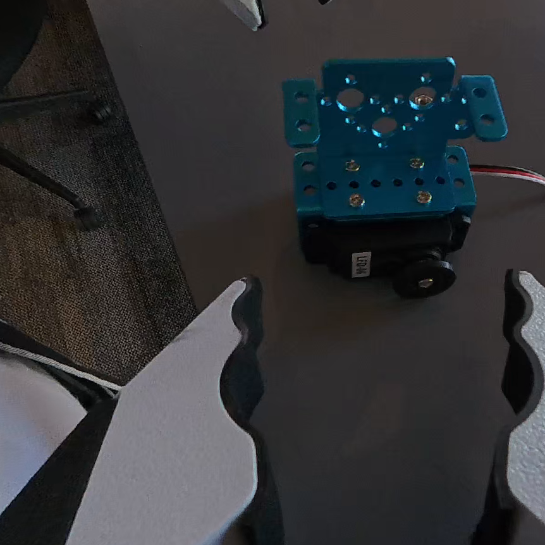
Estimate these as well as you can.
The camera sees the blue bracket assembly located at (389, 146) at a depth of 16cm.
The image puts the black servo located at (383, 254) at a depth of 16cm.
The spot at pixel (220, 151) lies at roughly 21cm from the camera.
From the viewpoint of this photo, the spot at pixel (281, 508) is 14cm away.
Checking the spot at pixel (145, 248) against the spot at pixel (147, 459), the one with less depth is the spot at pixel (147, 459).
From where the picture was taken, the spot at pixel (37, 217) is about 159cm away.
The segment joining the spot at pixel (147, 459) and the black servo located at (383, 254) has a length of 10cm.
From where the picture was taken, the spot at pixel (485, 410) is about 15cm away.
